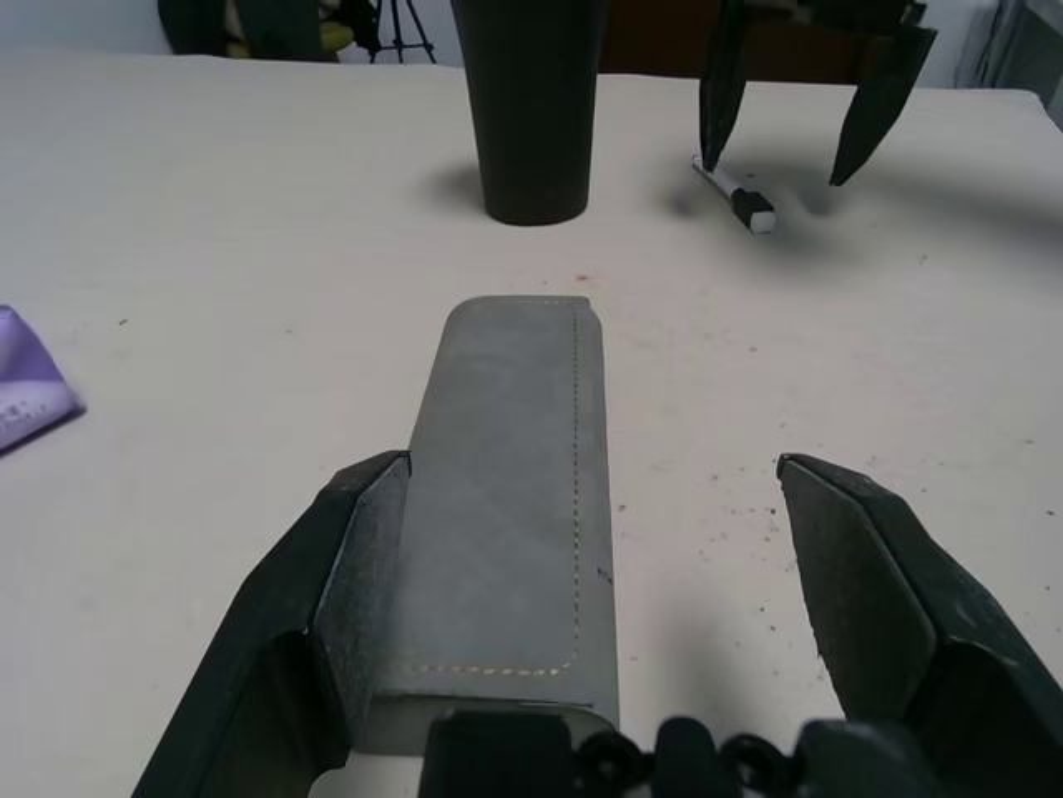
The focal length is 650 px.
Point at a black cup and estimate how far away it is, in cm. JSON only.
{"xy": [529, 50], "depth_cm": 29.6}
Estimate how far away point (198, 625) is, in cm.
16.7
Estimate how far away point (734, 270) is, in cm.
30.9
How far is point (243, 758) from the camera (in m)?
0.066
